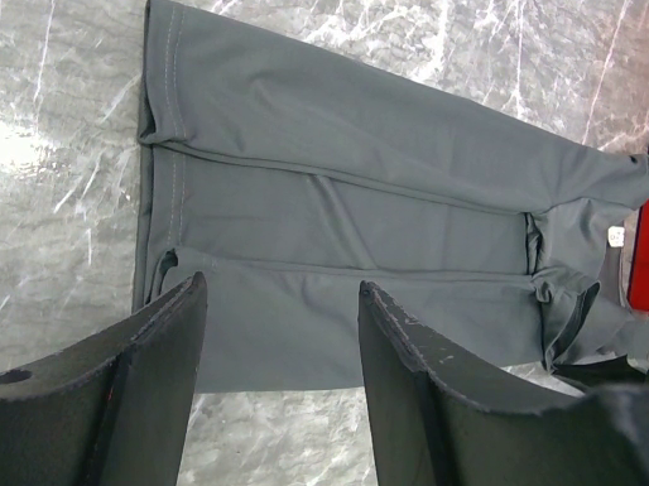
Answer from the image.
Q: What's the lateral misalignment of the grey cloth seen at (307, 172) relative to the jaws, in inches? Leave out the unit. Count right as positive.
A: 0.3
